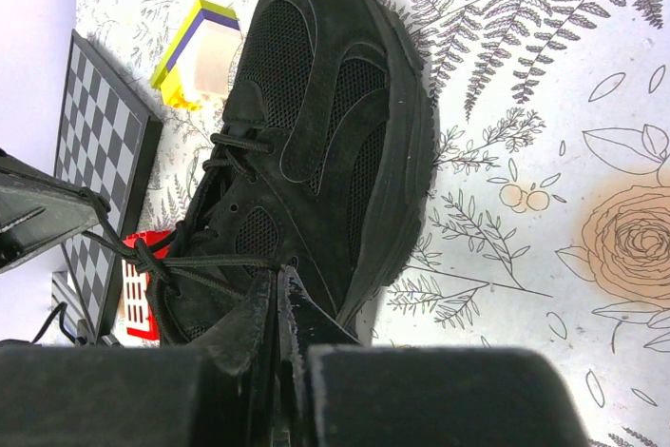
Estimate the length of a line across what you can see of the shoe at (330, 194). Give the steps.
True span ≈ 10.8 cm
Endpoints: (215, 144), (418, 233)
Span in pixels = √((418 − 215)² + (233 − 144)²) = 222 px
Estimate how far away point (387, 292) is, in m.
0.22
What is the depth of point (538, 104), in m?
0.16
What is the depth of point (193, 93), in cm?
31.2
